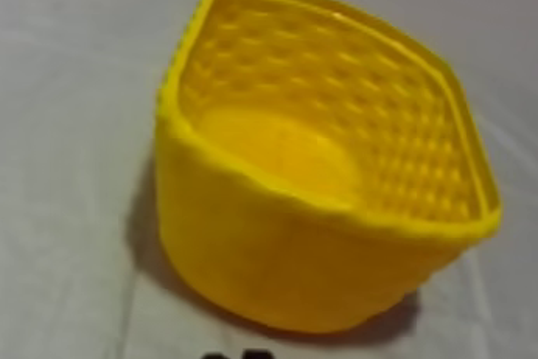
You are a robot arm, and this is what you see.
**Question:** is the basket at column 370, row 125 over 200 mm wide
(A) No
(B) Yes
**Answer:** A

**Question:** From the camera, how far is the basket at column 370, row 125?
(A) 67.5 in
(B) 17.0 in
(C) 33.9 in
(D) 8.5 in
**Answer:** B

